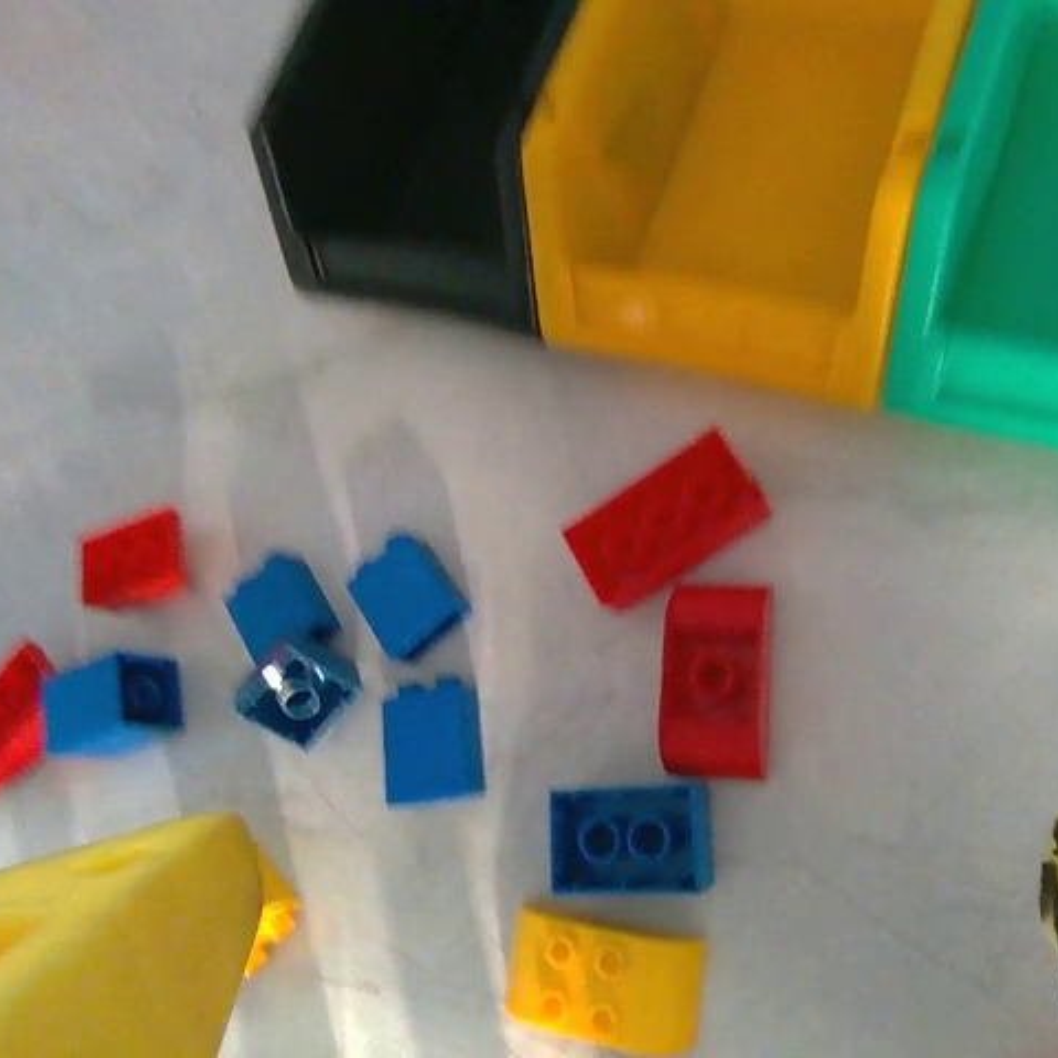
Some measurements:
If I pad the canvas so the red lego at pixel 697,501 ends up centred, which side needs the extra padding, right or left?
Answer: right
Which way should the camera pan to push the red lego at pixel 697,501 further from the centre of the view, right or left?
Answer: left
